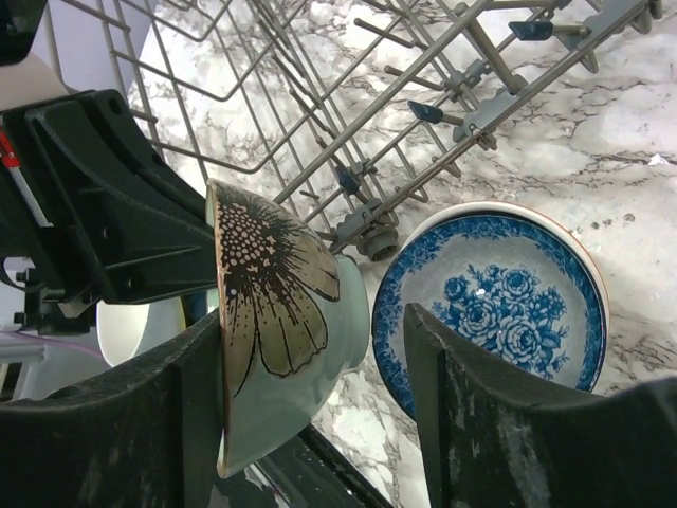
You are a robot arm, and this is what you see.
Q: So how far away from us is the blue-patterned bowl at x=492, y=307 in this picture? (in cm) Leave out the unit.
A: 25.5
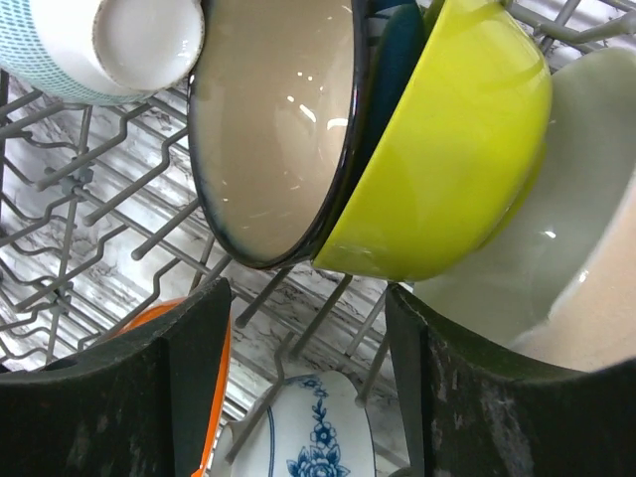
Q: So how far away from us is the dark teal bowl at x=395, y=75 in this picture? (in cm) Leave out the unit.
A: 9.7
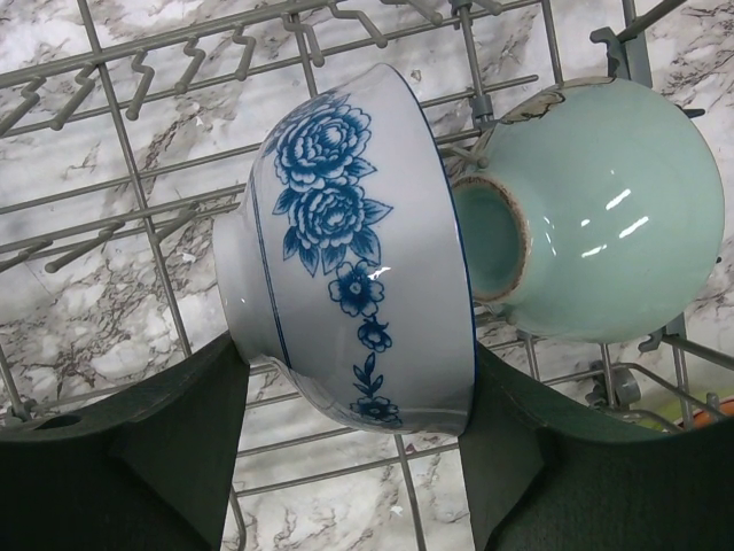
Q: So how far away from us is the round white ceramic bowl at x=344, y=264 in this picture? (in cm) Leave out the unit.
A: 9.5
